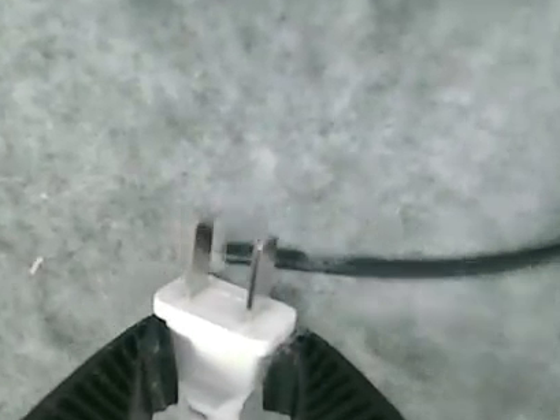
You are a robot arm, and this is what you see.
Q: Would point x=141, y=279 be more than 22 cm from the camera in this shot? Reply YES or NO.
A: NO
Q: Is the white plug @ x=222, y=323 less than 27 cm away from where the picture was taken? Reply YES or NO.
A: YES
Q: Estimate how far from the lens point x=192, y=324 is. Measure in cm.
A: about 11.1 cm
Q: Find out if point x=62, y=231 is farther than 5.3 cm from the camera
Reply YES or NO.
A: YES
